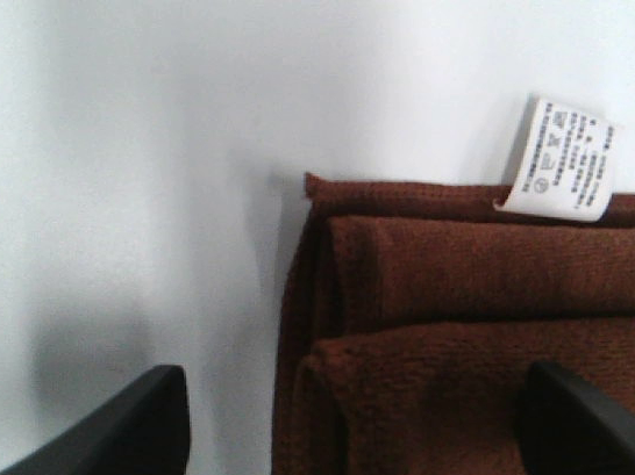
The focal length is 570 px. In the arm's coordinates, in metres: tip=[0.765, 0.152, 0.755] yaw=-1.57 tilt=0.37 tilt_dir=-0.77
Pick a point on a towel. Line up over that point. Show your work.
Towel: at (498, 383)
Where the gripper would land: (354, 403)
Offset right in the picture ≈ 0.028 m
Offset up in the picture ≈ 0.006 m
Picture right, in the arm's axes = (cos(yaw), sin(yaw)) = (cos(-1.57), sin(-1.57)) = (0.001, -1.000)
Picture up, in the arm's axes = (-sin(yaw), cos(yaw)) = (1.000, 0.001)
Move = offset right * picture right + offset up * picture up = 0.028 * (0.001, -1.000) + 0.006 * (1.000, 0.001) = (0.006, -0.028) m
Goal = tip + move = (0.765, 0.152) + (0.006, -0.028) = (0.771, 0.124) m
Distance to move = sqrt(0.006^2 + (-0.028)^2) = 0.029 m
Lined up already (within 0.02 m)? 0.029 >= 0.02, so no
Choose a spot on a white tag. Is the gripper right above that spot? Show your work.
White tag: at (557, 158)
Where the gripper would land: (354, 403)
Offset right in the picture ≈ 0.058 m
Offset up in the picture ≈ 0.054 m
Picture right, in the arm's axes = (cos(yaw), sin(yaw)) = (cos(-1.57), sin(-1.57)) = (0.001, -1.000)
Picture up, in the arm's axes = (-sin(yaw), cos(yaw)) = (1.000, 0.001)
Move = offset right * picture right + offset up * picture up = 0.058 * (0.001, -1.000) + 0.054 * (1.000, 0.001) = (0.054, -0.058) m
Goal = tip + move = (0.765, 0.152) + (0.054, -0.058) = (0.819, 0.094) m
Distance to move = sqrt(0.054^2 + (-0.058)^2) = 0.079 m
Lined up (within 0.02 m)? 0.079 >= 0.02, so no
